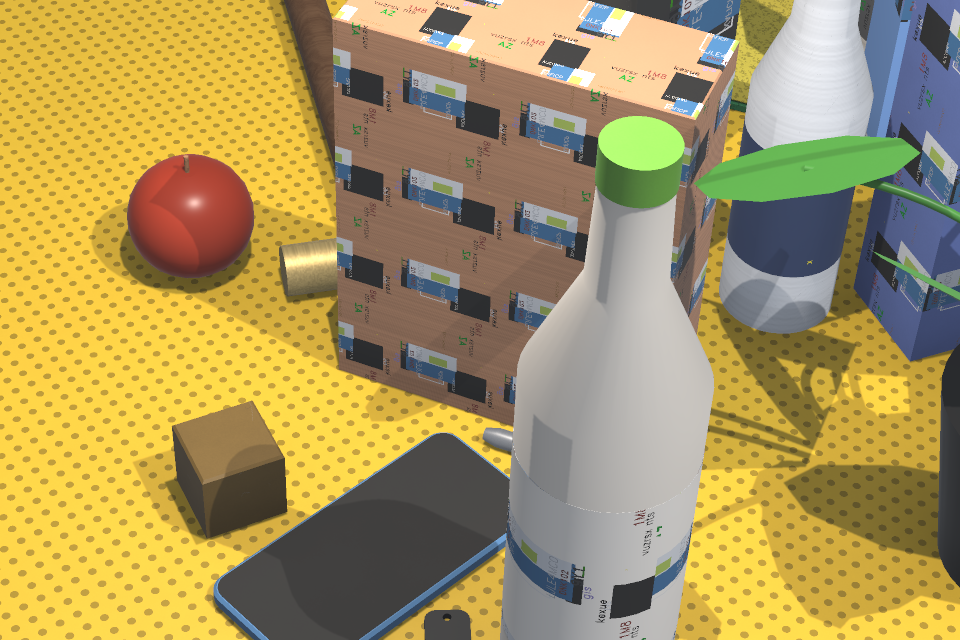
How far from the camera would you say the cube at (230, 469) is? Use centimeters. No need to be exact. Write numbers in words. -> Ninety-six centimetres
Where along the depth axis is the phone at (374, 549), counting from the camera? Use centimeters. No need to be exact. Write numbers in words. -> Ninety-seven centimetres
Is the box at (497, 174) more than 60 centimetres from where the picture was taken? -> Yes
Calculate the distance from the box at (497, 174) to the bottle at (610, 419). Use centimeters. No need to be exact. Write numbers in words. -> Nineteen centimetres
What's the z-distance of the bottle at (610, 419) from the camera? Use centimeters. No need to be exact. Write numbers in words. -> Seventy-seven centimetres
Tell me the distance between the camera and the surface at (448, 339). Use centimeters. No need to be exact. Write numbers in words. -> One hundred two centimetres
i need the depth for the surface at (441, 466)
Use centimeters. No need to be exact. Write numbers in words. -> One hundred one centimetres
